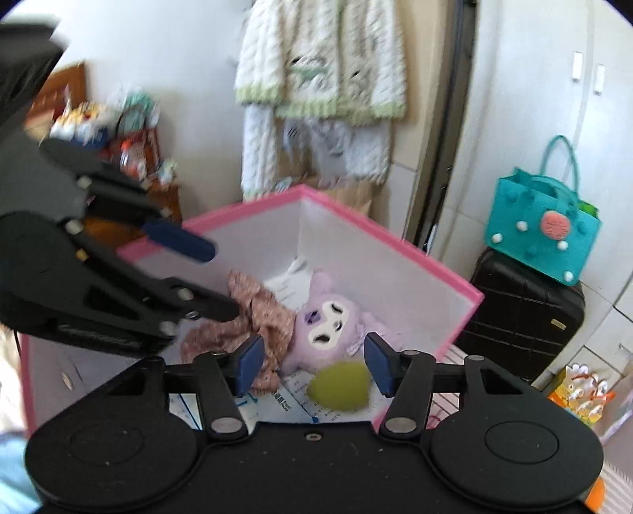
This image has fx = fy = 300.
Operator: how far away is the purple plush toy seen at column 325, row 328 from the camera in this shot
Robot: 0.242 m.
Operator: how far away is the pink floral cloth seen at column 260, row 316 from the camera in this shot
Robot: 0.226 m.
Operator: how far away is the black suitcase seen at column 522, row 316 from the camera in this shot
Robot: 0.609 m.
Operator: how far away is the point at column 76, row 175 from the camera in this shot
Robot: 0.112 m.
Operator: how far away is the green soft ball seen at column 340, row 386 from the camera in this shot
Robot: 0.204 m.
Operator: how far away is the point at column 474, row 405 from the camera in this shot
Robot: 0.062 m.
